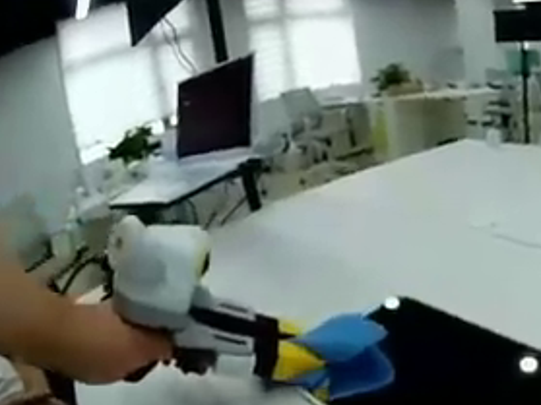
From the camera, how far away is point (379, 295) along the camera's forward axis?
43.9cm

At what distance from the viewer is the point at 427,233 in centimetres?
56.7

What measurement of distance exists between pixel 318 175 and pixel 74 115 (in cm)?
274.6

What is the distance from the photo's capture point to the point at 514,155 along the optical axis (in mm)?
912

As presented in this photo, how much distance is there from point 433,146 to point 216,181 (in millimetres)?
3555

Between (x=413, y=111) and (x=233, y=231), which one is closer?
(x=233, y=231)

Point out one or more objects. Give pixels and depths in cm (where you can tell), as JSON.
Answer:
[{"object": "blue cleaning cloth", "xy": [350, 357], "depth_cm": 31.9}, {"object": "dark rectangular mirror", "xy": [470, 400]}]

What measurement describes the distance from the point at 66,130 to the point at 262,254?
4.101 m

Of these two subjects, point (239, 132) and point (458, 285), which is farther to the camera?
point (239, 132)

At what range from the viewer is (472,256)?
18.39 inches

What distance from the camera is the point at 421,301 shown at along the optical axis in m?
0.403

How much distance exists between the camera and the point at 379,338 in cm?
31.9

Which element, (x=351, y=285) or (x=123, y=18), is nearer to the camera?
(x=351, y=285)

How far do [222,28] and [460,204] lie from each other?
2.386ft

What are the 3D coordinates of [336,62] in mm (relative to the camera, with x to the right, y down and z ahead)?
(749, -1851, 5137)

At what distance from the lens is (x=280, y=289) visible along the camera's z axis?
1.714 ft

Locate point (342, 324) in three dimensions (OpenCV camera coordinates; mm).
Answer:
(60, 105, 336)

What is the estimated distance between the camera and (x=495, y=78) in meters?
4.132
